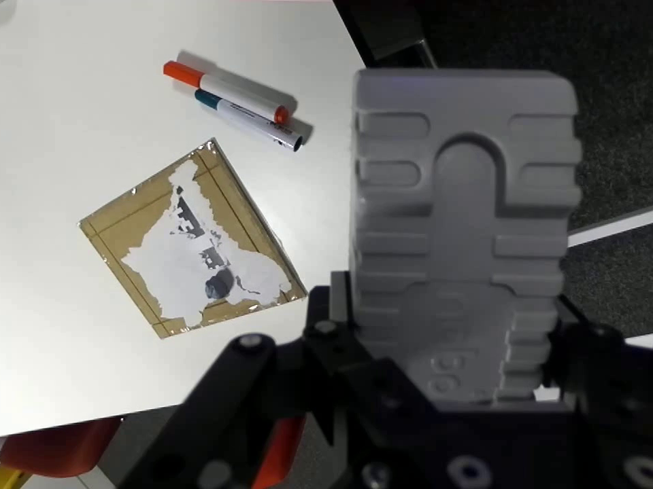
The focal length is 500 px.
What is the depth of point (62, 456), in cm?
164.5
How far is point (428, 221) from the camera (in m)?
0.124
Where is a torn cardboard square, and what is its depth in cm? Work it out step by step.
Position in the image: (183, 242)
Edges: (145, 180), (230, 318)
Size in pixels = sqrt((230 - 145)^2 + (318 - 180)^2) = 162 px
Real size: about 19.5 cm
Distance from the camera = focal length * real size / size in pixels = 500 * 19.5 / 162 = 60.2 cm
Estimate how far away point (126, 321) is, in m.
0.716
